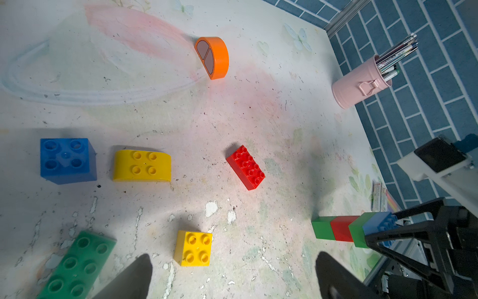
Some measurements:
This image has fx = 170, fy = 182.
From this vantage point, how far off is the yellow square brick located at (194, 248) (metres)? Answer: about 0.181 metres
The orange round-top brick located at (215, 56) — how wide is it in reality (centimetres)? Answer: about 4.9 centimetres
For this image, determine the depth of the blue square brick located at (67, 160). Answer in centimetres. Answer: about 14.9 centimetres
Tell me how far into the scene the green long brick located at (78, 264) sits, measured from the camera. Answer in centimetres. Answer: about 14.6 centimetres
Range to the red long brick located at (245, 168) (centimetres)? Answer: about 26.5 centimetres
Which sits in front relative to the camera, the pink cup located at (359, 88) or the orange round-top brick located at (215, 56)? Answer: the orange round-top brick
